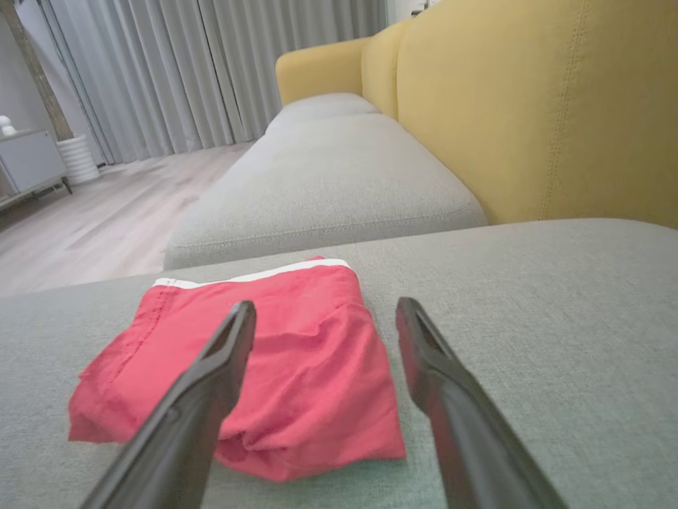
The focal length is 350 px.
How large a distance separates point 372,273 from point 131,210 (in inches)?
81.02

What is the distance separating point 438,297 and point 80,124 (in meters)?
4.055

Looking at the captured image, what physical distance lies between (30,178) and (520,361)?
295.8cm

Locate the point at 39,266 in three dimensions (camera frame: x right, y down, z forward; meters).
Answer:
(-1.301, 0.050, 1.423)

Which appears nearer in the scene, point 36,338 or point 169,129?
point 36,338

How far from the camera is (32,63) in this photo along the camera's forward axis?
8.183 ft

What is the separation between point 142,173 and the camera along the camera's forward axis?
2844mm

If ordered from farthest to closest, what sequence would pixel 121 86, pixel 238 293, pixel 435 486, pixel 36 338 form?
1. pixel 121 86
2. pixel 36 338
3. pixel 238 293
4. pixel 435 486

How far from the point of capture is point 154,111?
3.304 meters

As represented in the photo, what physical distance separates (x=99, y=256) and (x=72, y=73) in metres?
2.746

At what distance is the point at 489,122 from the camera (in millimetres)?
628

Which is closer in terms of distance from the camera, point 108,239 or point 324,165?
point 324,165

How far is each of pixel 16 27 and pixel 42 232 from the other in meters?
1.741

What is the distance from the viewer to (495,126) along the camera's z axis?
60.3 cm

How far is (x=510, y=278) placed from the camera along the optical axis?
292 millimetres

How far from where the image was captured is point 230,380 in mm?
81

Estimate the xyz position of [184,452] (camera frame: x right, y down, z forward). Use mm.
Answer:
(-29, 37, 60)

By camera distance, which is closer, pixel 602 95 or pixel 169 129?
pixel 602 95

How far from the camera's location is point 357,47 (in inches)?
96.19

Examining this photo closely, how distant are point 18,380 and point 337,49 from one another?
8.825ft

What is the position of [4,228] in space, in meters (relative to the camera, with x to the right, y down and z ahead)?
(-2.060, -0.166, 2.009)

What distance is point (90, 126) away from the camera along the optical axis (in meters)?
3.305

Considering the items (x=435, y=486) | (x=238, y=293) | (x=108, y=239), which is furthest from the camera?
(x=108, y=239)
